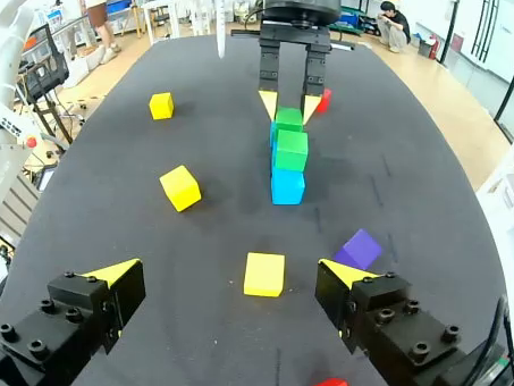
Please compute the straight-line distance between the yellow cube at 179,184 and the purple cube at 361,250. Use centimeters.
18.4 centimeters
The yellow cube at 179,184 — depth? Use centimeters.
23.7 centimeters
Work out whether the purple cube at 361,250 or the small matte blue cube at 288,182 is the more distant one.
the small matte blue cube
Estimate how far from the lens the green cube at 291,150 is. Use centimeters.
22.3 centimeters
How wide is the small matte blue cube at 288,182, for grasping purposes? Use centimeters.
3.3 centimeters
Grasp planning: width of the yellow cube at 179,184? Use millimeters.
33 millimeters
